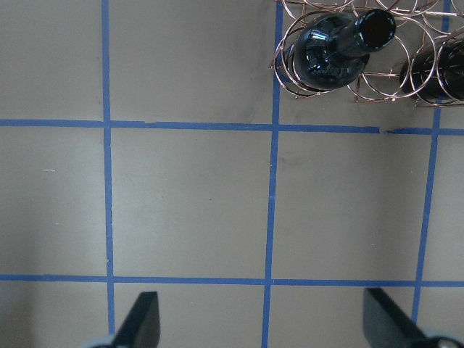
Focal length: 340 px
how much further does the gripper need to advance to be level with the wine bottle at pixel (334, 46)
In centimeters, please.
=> 13.9 centimeters.
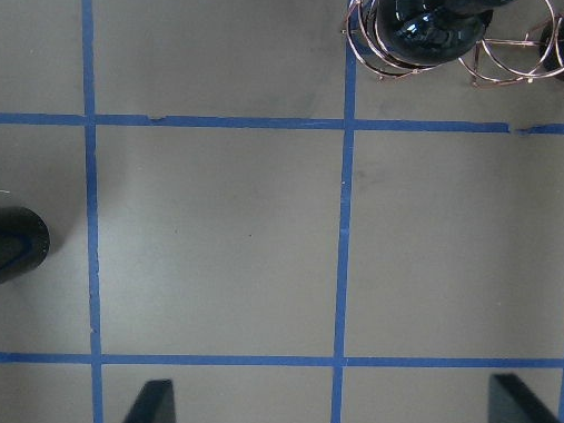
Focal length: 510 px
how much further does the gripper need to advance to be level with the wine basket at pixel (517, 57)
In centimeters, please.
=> 33.8 centimeters.
